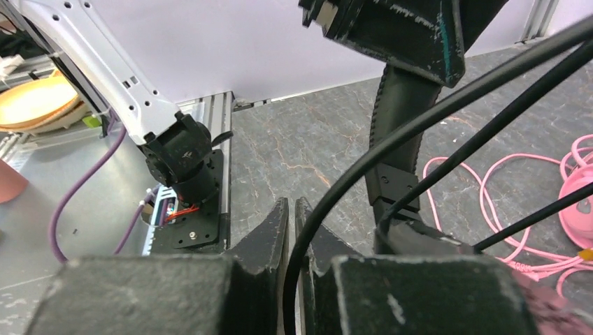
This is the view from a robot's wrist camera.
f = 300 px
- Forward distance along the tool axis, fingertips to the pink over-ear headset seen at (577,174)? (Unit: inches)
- 5.1 in.
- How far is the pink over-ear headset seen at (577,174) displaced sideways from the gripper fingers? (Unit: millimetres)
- Right 322 mm.
